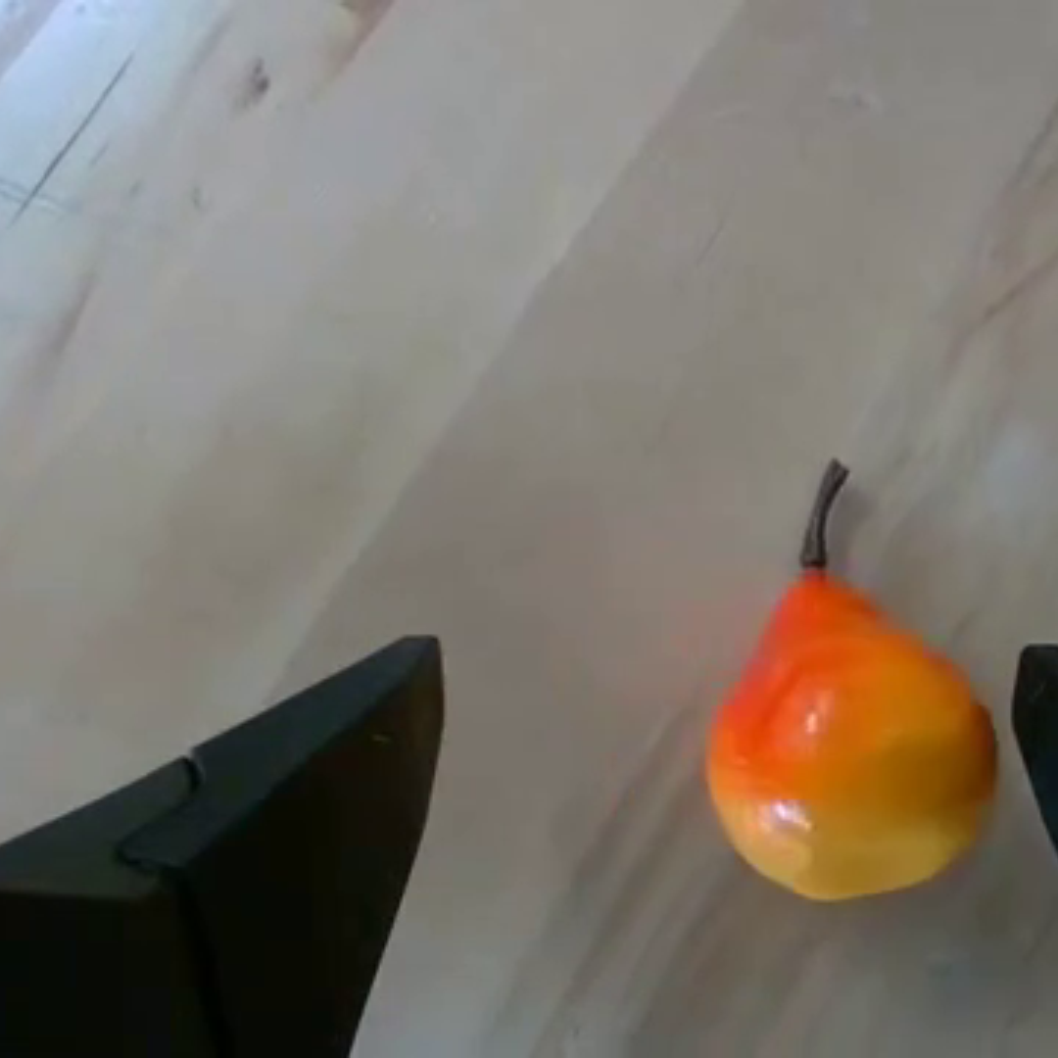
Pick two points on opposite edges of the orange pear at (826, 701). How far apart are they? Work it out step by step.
True size ≈ 2.7 cm
Endpoints: (708, 771), (923, 645)
Size in pixels = √((923 - 708)² + (771 - 645)²) = 249 px
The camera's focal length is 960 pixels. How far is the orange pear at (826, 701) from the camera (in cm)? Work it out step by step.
Depth = focal length × true size / size in pixels = 960 × 2.7 / 249 = 10.4 cm
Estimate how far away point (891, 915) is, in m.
0.117
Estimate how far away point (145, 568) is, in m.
0.126
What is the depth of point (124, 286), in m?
0.131
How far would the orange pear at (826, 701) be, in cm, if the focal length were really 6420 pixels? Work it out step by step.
Depth = focal length × true size / size in pixels = 6420 × 2.7 / 249 = 69.6 cm
